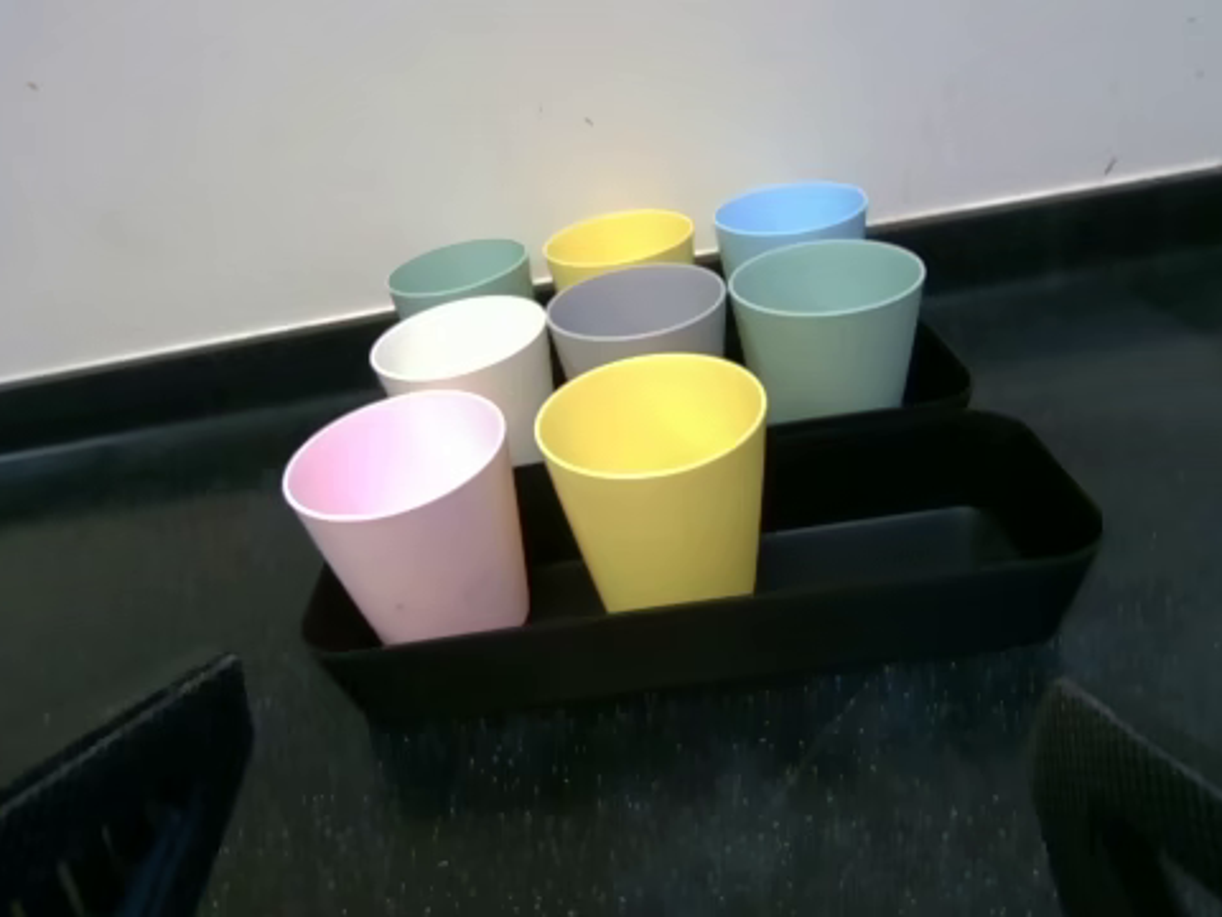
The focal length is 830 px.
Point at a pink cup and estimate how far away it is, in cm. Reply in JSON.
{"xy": [418, 454], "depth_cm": 30.0}
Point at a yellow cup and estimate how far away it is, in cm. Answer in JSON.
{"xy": [650, 429], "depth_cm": 29.9}
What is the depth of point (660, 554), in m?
0.255
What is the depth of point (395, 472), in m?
0.298
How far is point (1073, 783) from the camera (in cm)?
8.1
